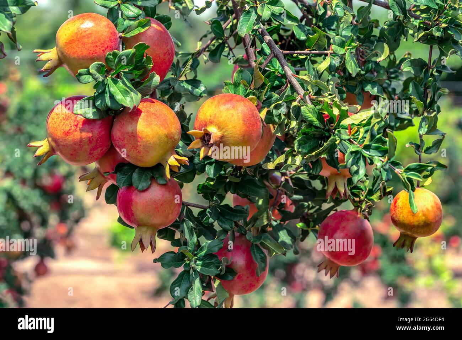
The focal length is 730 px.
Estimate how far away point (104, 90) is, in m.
0.92
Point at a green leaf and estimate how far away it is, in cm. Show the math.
Location: (195, 293)
Endpoints: (193, 307), (198, 275)
Apparent size = √((198 - 193)² + (307 - 275)²) = 32 px
Physical size ≈ 4.5 cm
Depth = focal length × physical size / apparent size = 730 × 4.5 / 32 = 102.7 cm
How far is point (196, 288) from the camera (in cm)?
99.7
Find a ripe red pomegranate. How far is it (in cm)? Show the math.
Location: (80, 43)
Endpoints: (40, 70), (113, 25)
Apparent size = √((113 - 40)² + (70 - 25)²) = 86 px
Physical size ≈ 11.1 cm
Depth = focal length × physical size / apparent size = 730 × 11.1 / 86 = 94.2 cm
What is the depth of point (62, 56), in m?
0.95
